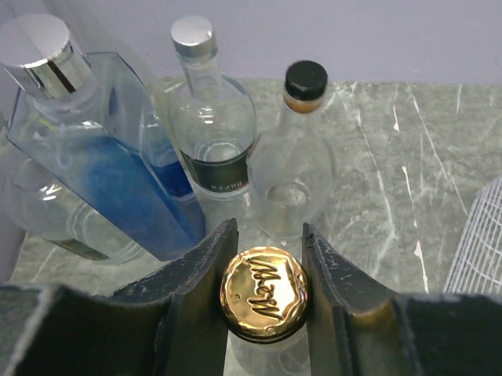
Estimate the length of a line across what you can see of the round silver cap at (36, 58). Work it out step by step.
True span: about 3.0 cm
Opposite edges: (10, 74), (71, 39)
Span in pixels = sqrt((71 - 10)^2 + (74 - 39)^2) = 70 px
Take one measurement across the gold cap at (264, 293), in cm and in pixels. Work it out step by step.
True span: about 3.0 cm
Opposite edges: (264, 247), (264, 342)
Span in pixels = 342 - 247 = 95 px
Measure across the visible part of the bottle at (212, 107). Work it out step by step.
True span: about 8.0 cm
Opposite edges: (172, 108), (253, 107)
Span in pixels = sqrt((253 - 172)^2 + (108 - 107)^2) = 81 px
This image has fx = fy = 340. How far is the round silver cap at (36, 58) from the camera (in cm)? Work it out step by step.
Depth = focal length * true span / span in pixels = 340 * 3.0 / 70 = 14.6 cm
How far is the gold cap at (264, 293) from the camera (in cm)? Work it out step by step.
Depth = focal length * true span / span in pixels = 340 * 3.0 / 95 = 10.7 cm
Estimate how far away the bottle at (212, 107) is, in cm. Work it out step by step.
Depth = focal length * true span / span in pixels = 340 * 8.0 / 81 = 33.6 cm
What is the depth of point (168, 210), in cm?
28.0
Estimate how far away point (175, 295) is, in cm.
6.9
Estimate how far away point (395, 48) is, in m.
0.51
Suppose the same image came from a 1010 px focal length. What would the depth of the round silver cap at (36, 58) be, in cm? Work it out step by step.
Depth = focal length * true span / span in pixels = 1010 * 3.0 / 70 = 43.3 cm
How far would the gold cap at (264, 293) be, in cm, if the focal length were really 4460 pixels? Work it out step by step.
Depth = focal length * true span / span in pixels = 4460 * 3.0 / 95 = 140.8 cm
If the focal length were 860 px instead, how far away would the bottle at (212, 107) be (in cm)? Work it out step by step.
Depth = focal length * true span / span in pixels = 860 * 8.0 / 81 = 84.9 cm
